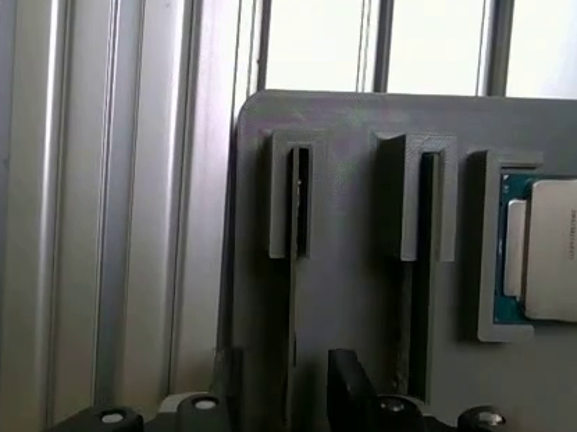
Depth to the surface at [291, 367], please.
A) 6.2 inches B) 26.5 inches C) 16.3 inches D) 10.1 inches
A
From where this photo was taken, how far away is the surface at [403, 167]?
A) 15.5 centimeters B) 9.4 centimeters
A
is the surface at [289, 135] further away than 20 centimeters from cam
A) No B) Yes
A
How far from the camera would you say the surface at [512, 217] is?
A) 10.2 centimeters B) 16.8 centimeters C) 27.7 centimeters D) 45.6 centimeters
B
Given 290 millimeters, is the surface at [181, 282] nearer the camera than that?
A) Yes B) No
A
